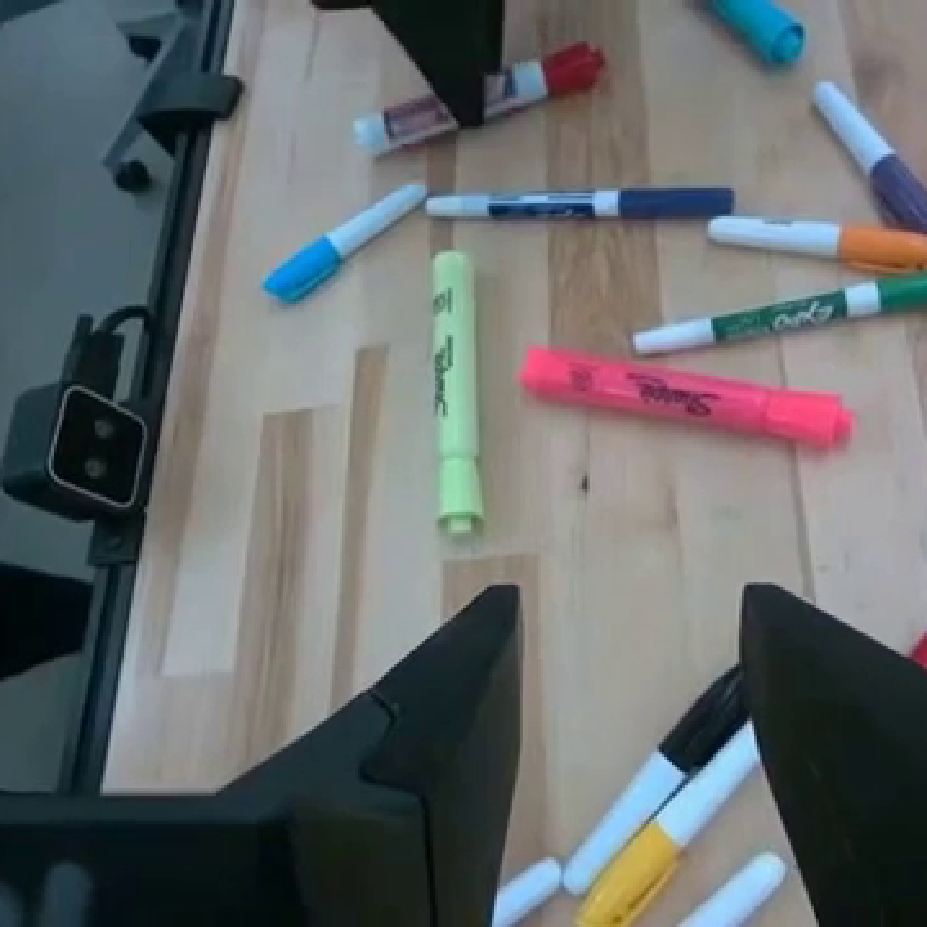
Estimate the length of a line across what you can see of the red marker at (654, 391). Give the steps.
Real span: about 12.0 cm
Endpoints: (524, 370), (849, 424)
Span in pixels = sqrt((849 - 524)^2 + (424 - 370)^2) = 329 px
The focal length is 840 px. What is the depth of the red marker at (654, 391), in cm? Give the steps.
Depth = focal length * real span / span in pixels = 840 * 12.0 / 329 = 30.6 cm
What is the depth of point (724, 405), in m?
0.295
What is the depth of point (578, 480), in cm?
31.7
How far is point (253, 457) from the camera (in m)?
0.362
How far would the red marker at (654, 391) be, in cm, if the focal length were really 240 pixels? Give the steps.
Depth = focal length * real span / span in pixels = 240 * 12.0 / 329 = 8.8 cm
